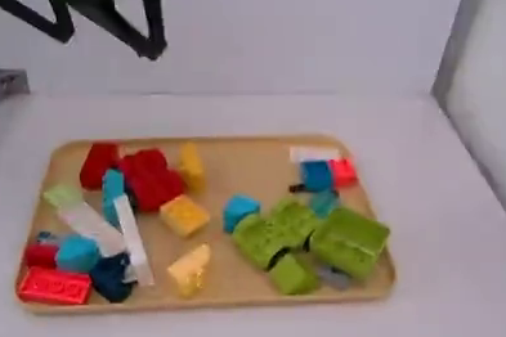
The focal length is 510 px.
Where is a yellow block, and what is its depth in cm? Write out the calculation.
Position in the image: (188, 270)
Edges: (175, 283), (209, 262)
Size in the image = sqrt((209 - 175)^2 + (283 - 262)^2) = 40 px
True size ≈ 3.8 cm
Depth = focal length * true size / size in the image = 510 * 3.8 / 40 = 48.5 cm
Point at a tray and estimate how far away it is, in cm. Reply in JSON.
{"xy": [254, 167], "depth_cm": 64.3}
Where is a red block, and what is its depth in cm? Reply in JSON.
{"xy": [54, 287], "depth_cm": 48.3}
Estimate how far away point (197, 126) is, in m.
0.71
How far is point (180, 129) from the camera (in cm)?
70.6
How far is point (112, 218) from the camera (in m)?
0.54
